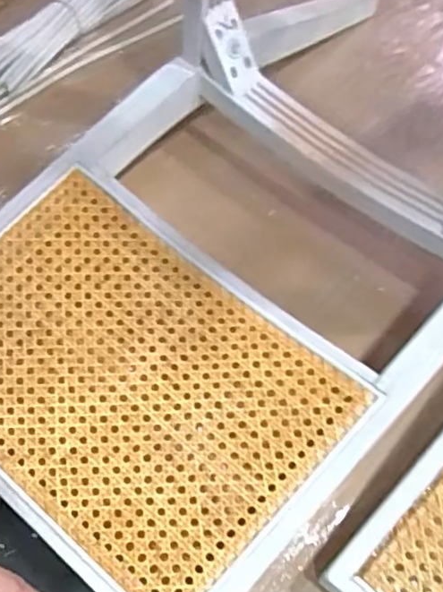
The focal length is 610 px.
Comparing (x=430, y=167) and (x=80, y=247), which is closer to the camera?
(x=80, y=247)

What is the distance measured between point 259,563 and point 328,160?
430 millimetres

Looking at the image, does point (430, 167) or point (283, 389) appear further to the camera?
point (430, 167)

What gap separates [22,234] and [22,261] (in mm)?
33

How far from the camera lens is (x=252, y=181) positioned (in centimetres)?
80.9

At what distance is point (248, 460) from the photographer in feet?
1.719

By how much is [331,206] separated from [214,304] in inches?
9.62

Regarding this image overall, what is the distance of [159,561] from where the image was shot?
0.478m

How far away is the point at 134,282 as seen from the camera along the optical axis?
0.616m

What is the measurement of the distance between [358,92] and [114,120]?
390 millimetres

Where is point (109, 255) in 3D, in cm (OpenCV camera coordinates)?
(-11.4, -3.7, 62.9)

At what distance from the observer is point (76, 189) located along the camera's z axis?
65.9 cm

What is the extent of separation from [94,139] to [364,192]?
0.951 ft

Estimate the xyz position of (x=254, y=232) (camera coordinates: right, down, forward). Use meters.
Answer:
(0.036, -0.069, 0.759)

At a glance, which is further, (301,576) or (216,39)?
(216,39)

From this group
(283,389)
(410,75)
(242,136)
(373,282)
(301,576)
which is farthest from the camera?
(410,75)

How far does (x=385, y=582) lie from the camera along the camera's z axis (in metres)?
0.478

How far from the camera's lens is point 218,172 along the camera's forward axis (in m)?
0.814

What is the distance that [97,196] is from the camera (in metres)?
0.656

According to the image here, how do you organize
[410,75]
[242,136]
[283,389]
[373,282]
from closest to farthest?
[283,389] → [373,282] → [242,136] → [410,75]

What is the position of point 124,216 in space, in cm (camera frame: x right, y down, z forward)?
(-10.1, -7.7, 64.9)

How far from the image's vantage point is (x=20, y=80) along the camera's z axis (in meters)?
0.819

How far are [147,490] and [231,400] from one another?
0.112 meters
